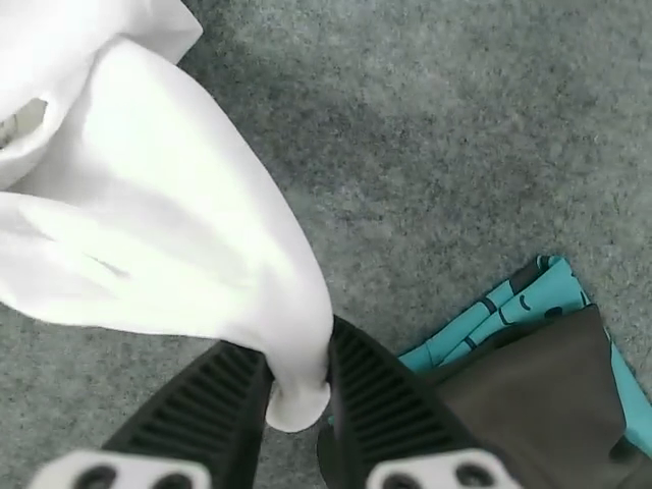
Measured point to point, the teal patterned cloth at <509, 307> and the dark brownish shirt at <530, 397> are 5.0 cm apart.
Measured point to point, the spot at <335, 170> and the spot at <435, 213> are 6.3 cm apart.
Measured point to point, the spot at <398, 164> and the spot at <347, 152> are 2.9 cm apart.
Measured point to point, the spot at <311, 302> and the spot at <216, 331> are 2.5 cm apart.
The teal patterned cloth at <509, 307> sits 26.5 cm from the camera.
